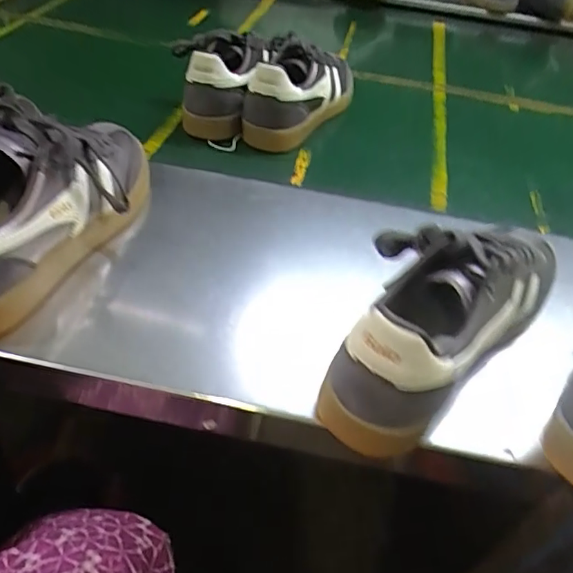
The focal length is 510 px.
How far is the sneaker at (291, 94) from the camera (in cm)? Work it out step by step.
Edges: (290, 36), (290, 150)
Real size parallel to the image plane ≈ 14.3 cm
Size in the image = 150 - 36 = 114 px
Distance = focal length * real size / size in the image = 510 * 14.3 / 114 = 64.0 cm
